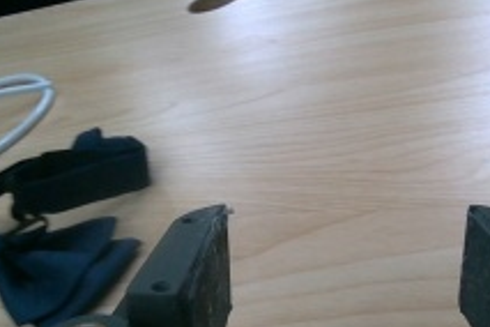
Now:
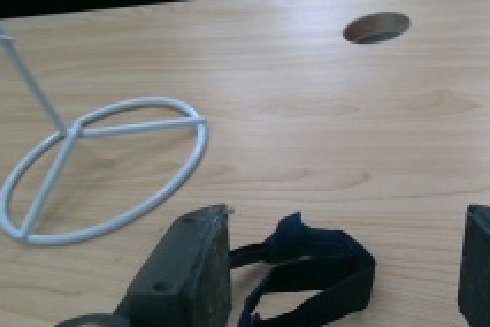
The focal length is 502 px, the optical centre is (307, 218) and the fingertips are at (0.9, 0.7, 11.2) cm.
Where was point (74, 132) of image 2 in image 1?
out of view
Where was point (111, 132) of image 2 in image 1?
out of view
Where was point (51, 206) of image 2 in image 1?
out of view
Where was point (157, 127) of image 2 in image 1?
[4, 94]
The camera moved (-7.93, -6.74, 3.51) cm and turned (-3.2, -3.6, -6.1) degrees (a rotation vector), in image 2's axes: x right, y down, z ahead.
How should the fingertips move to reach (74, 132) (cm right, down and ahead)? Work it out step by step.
Match in image 1: out of view, so can't triangulate
Depth: about 29.1 cm
Right of the camera = (x - centre x) * depth / focal length = (74 - 307) * 29.1 / 502 = -13.5 cm
Down from the camera = (y - centre y) * depth / focal length = (132 - 218) * 29.1 / 502 = -5.0 cm
From the fingertips = (right, down, depth) - fingertips = (-13.5, -5.0, 29.1) - (0.9, 0.7, 11.2) = (-14.4, -5.7, 17.9) cm
Between the fingers? no
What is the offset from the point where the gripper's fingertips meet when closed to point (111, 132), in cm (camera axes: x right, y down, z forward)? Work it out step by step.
Match in image 1: out of view, so can't triangulate
Depth: about 30.1 cm
Right of the camera = (x - centre x) * depth / focal length = (111 - 307) * 30.1 / 502 = -11.8 cm
Down from the camera = (y - centre y) * depth / focal length = (132 - 218) * 30.1 / 502 = -5.2 cm
From the fingertips = (right, down, depth) - fingertips = (-11.8, -5.2, 30.1) - (0.9, 0.7, 11.2) = (-12.7, -5.9, 18.9) cm
Between the fingers? no
